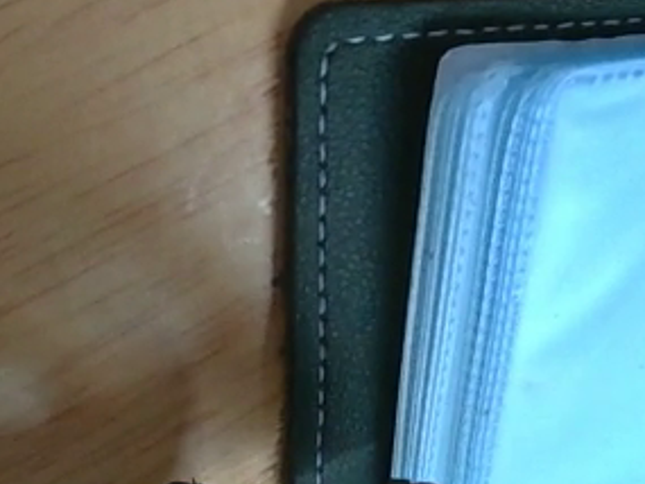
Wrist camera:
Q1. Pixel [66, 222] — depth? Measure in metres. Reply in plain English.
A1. The estimated depth of pixel [66, 222] from the camera is 0.082 metres.

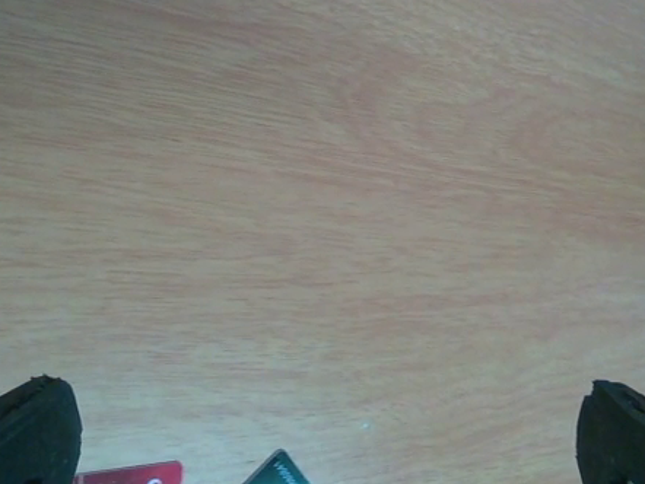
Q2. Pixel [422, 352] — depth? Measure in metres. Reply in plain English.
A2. The estimated depth of pixel [422, 352] from the camera is 0.266 metres.

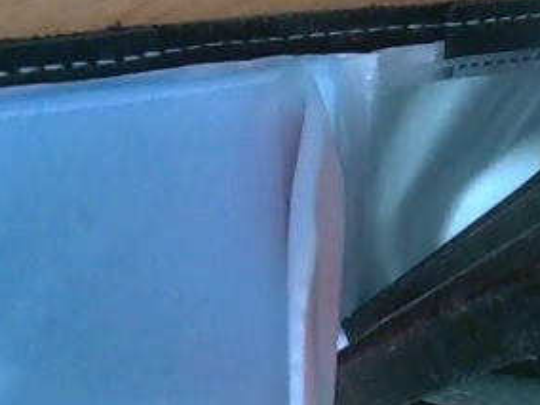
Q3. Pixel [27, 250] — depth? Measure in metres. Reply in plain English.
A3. The estimated depth of pixel [27, 250] from the camera is 0.094 metres.

